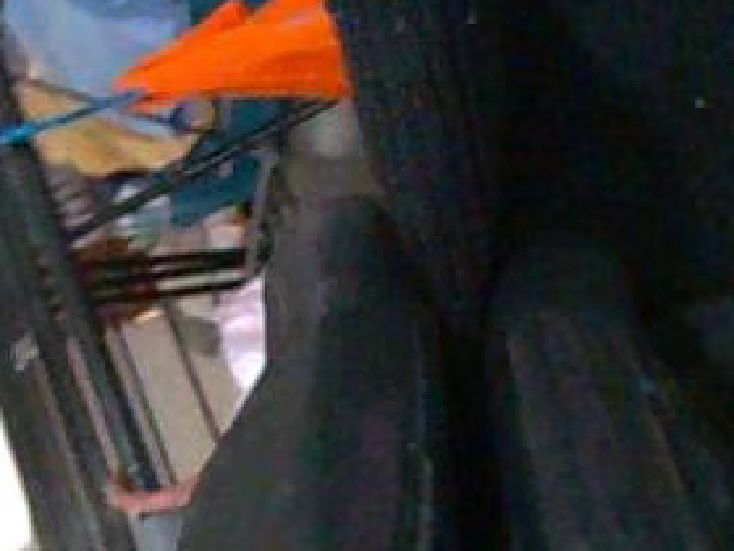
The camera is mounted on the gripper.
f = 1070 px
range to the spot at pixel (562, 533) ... 6.2 centimetres
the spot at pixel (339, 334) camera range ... 7.1 centimetres
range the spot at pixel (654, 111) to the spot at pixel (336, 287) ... 3.7 centimetres
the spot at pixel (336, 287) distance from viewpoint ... 7.5 centimetres
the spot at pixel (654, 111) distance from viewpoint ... 9.3 centimetres
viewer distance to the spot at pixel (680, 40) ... 9.2 centimetres
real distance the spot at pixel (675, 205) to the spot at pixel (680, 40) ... 1.5 centimetres
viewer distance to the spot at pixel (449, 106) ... 7.6 centimetres
